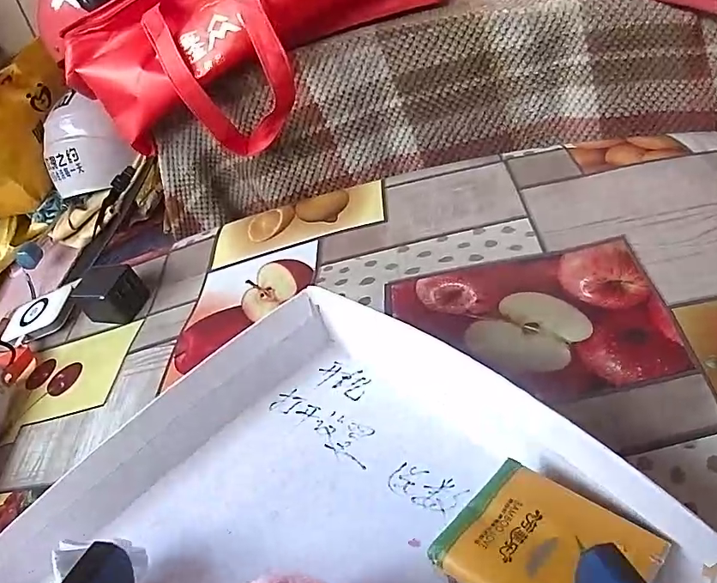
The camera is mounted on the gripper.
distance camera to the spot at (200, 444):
27.7 centimetres
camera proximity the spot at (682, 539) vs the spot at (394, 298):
the spot at (682, 539)
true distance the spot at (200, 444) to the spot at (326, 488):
8.7 centimetres
